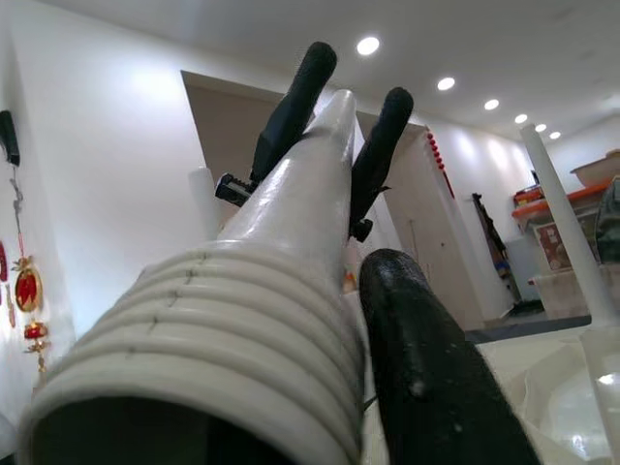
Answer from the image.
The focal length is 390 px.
Query: Compare the depth of the fitted leg near (567,222) and pixel (274,409); which is closer to the camera?
Result: Pixel (274,409) is closer to the camera.
Query: Compare the depth of pixel (222,281) and pixel (567,237); which is closer to the camera?
Result: Pixel (222,281) is closer to the camera.
Query: Compare the depth of pixel (141,282) and pixel (602,325); which is closer to the camera?
Result: Pixel (141,282) is closer to the camera.
Query: What's the camera's distance to pixel (176,328)?
Result: 6.4 cm from the camera.
Query: Determine whether pixel (250,261) is located at a distance greater than 20 cm from the camera. (yes/no)
Result: No.
